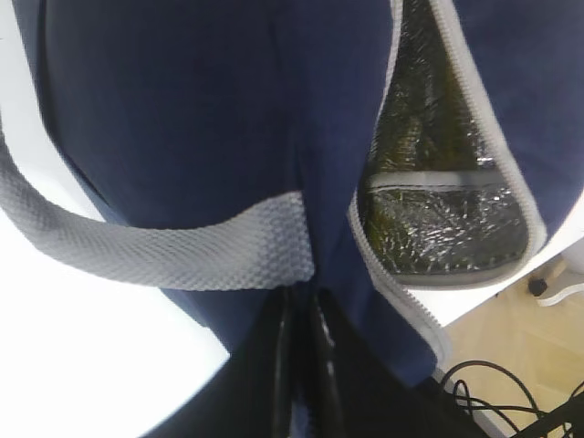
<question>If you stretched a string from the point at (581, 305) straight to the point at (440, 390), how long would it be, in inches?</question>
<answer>36.9</answer>
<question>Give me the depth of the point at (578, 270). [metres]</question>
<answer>1.299</answer>
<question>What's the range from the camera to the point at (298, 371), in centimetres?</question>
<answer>9.8</answer>
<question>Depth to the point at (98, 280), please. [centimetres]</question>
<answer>27.9</answer>
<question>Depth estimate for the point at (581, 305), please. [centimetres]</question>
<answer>140.0</answer>
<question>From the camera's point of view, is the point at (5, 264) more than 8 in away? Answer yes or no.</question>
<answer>yes</answer>
